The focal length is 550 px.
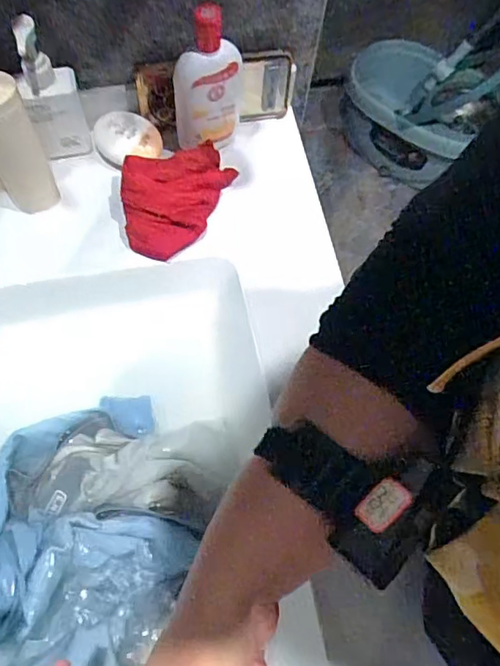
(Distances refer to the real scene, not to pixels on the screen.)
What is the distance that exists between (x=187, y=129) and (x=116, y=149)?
0.077 metres

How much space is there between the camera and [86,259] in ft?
1.839

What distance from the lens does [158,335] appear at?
1.982ft

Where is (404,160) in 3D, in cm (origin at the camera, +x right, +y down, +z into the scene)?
(41.7, -46.6, 154.4)

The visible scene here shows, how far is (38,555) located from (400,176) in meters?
1.399

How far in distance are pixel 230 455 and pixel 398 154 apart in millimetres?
1217

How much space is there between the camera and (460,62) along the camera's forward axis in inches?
59.60

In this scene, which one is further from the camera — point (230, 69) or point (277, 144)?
point (277, 144)

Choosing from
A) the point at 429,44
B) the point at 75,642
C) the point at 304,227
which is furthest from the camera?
the point at 429,44

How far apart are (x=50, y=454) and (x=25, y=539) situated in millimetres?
86

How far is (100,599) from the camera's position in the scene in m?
0.503

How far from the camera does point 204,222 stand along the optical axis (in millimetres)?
566

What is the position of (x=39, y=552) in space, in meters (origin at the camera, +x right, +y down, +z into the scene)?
(-0.207, 0.215, 0.513)

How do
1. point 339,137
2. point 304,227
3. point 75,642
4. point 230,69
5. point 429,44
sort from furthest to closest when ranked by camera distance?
1. point 339,137
2. point 429,44
3. point 304,227
4. point 230,69
5. point 75,642

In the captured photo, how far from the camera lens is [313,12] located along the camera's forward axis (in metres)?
0.581

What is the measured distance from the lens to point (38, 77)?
1.687 ft

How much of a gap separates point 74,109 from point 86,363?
26.6 centimetres

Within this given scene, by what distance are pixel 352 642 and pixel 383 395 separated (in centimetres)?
25.0

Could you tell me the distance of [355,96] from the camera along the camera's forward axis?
1.497 meters

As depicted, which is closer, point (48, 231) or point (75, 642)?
point (75, 642)

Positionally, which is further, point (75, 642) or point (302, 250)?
point (302, 250)

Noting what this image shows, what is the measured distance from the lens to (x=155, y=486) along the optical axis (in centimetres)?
53.4

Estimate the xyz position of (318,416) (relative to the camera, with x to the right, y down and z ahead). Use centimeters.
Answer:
(4.0, 4.9, 31.9)
